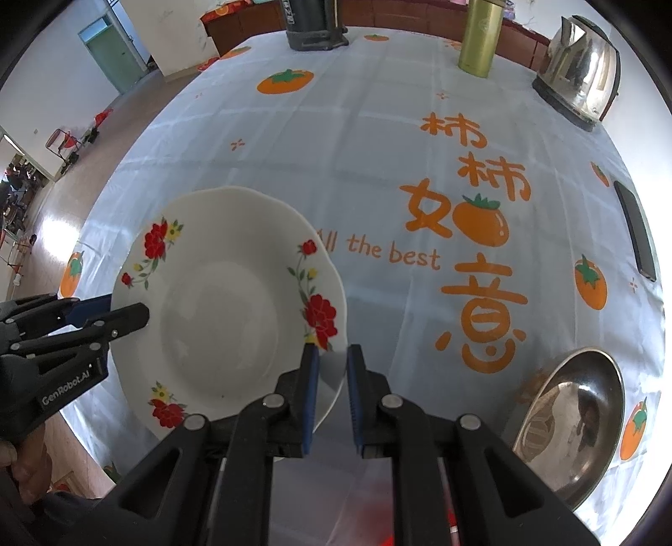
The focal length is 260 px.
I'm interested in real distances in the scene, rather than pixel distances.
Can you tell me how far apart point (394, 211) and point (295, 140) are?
0.138m

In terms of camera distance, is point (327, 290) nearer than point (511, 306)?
Yes

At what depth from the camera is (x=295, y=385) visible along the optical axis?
3.55 inches

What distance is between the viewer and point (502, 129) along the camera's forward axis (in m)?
0.223

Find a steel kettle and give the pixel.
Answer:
[579,84]

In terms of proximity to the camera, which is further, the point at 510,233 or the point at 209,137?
the point at 209,137

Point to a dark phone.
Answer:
(633,231)

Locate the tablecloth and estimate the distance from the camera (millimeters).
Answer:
(378, 147), 227 millimeters

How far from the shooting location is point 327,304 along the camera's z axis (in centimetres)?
12.8

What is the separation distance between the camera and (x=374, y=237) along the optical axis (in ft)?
0.646

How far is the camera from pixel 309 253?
0.134m

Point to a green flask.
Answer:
(479,38)

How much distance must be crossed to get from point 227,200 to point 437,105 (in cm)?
28.5

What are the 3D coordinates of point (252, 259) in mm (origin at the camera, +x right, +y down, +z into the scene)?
(-48, -18, 155)

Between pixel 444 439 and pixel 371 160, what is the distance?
0.232m

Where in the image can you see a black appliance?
(313, 21)

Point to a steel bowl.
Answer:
(576, 420)

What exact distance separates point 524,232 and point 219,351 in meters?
0.269

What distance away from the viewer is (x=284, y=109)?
0.880 feet

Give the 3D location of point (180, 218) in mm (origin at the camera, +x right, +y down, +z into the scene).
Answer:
(-102, -48, 152)

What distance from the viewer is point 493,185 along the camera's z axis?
0.653ft

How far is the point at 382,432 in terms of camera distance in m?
0.068

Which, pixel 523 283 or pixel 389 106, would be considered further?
pixel 389 106
